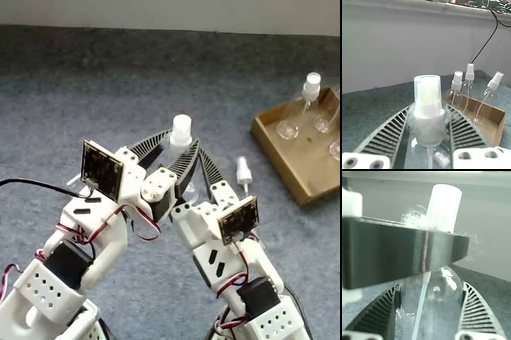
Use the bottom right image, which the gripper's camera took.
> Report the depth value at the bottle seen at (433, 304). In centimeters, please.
10.3 centimeters.
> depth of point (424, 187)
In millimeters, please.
478 millimeters.
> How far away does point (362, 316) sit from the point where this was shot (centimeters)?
8.4 centimeters.
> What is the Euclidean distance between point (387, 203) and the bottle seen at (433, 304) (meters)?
0.537 meters.
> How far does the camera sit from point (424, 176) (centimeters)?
43.8 centimeters.
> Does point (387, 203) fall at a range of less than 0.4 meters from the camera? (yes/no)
No.
